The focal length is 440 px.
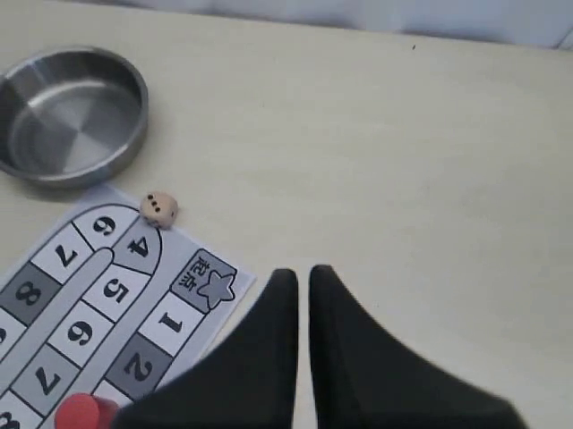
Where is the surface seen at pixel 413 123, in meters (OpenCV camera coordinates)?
(0.155, -0.089, 0.539)

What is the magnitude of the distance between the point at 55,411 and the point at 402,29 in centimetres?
59.4

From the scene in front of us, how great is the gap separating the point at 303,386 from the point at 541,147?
0.389 meters

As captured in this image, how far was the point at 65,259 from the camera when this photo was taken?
0.451m

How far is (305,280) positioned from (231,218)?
104 millimetres

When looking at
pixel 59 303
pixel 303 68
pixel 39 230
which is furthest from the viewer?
pixel 303 68

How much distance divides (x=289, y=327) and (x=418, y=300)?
0.382 m

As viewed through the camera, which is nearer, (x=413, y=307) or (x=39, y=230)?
(x=413, y=307)

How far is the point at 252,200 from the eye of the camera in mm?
485

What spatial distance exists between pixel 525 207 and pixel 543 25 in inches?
10.28

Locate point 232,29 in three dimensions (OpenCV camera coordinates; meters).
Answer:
(-0.073, -0.230, 0.605)

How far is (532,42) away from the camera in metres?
0.602

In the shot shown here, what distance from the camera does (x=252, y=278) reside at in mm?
445

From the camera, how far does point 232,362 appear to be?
0.071m

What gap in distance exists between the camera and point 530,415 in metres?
0.392

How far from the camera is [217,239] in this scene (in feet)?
1.521

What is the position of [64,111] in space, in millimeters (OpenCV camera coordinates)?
(-264, -103, 532)

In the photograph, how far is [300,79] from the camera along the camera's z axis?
0.567m

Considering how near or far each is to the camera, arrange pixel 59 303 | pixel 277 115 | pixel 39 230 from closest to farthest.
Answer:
pixel 59 303
pixel 39 230
pixel 277 115

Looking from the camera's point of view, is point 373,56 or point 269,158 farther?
point 373,56

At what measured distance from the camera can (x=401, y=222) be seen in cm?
47.7

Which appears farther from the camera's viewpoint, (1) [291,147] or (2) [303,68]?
(2) [303,68]

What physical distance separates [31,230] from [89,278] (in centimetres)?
8.6
